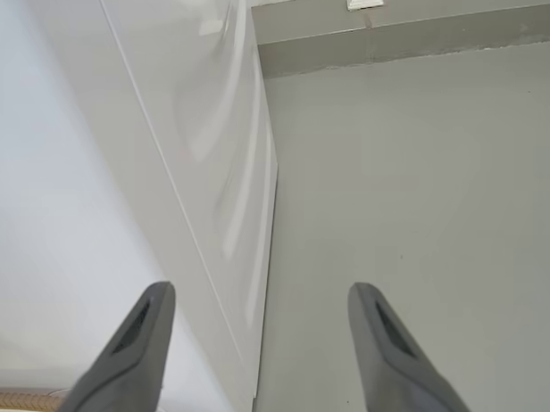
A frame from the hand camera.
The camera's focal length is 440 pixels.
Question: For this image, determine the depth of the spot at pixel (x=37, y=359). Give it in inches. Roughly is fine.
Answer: 11

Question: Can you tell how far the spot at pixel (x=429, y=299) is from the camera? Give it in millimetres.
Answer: 466

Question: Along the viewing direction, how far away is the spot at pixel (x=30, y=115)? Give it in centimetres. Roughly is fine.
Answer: 15

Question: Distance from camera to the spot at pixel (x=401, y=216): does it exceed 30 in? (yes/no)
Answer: No

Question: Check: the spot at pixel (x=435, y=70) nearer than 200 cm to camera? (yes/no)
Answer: Yes

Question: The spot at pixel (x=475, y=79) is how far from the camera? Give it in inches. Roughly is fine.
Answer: 30

